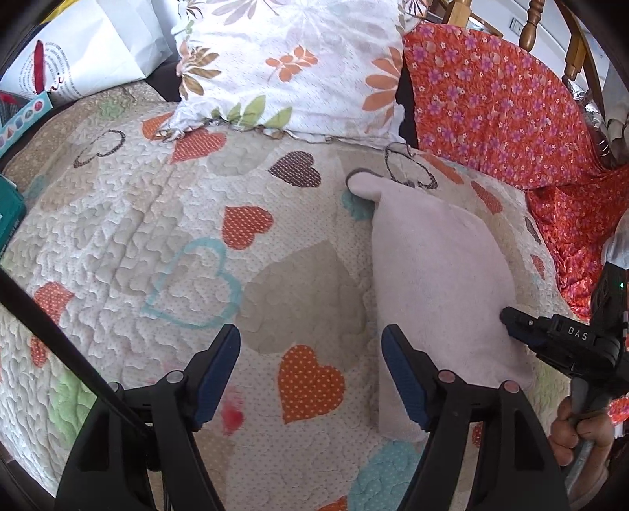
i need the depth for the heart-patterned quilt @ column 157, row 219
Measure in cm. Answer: 22.6 cm.
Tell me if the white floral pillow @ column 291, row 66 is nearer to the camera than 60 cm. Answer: Yep.
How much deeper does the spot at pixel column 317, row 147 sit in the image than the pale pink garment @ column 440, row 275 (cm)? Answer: 16.3 cm.
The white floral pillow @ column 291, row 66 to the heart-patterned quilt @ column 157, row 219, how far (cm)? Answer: 29.3 cm.
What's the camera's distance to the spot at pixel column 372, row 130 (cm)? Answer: 37.1 cm.
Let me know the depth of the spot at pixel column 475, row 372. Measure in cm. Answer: 15.2 cm.
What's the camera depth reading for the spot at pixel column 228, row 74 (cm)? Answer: 28.2 cm.
